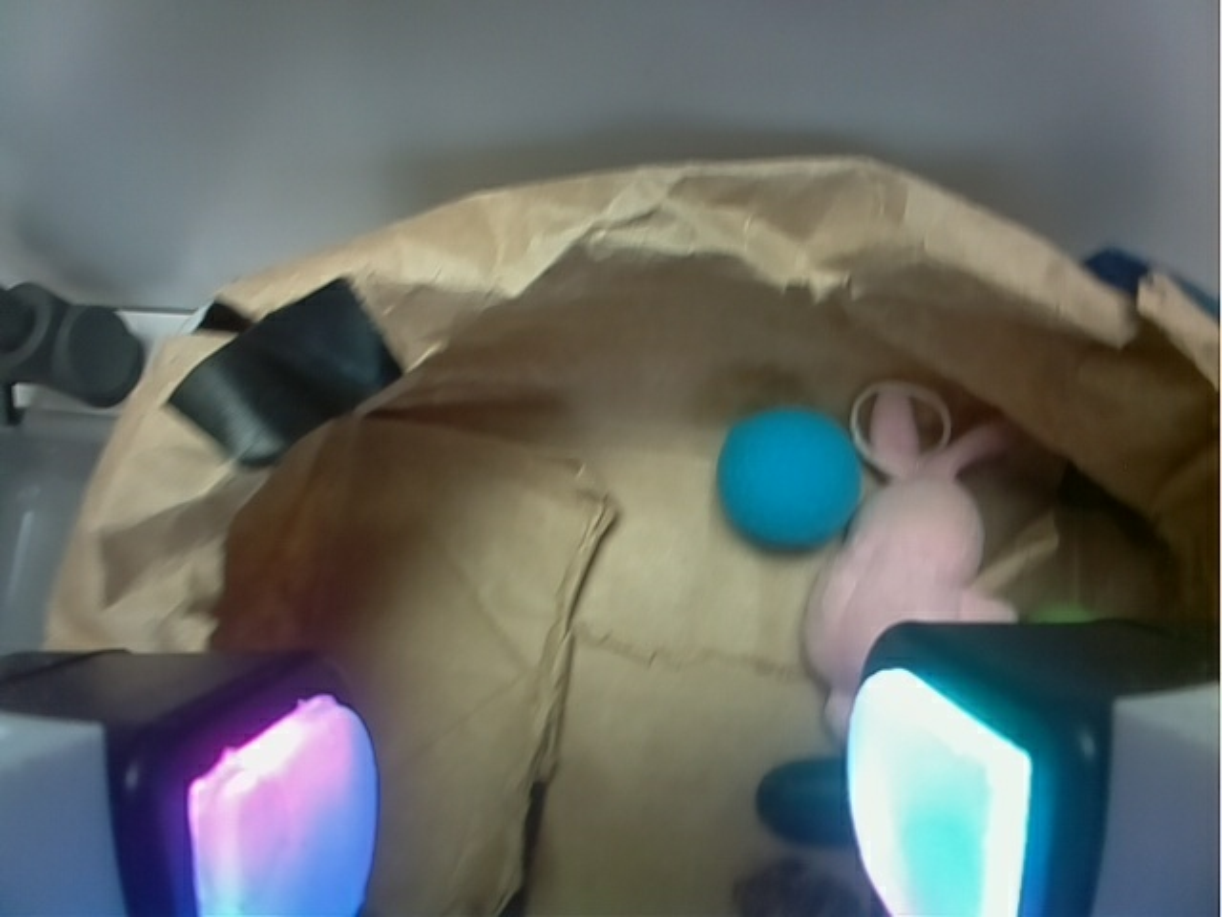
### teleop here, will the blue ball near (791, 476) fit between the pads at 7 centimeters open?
Yes.

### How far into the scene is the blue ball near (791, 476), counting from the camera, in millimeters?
The camera is 169 millimeters from the blue ball near (791, 476).

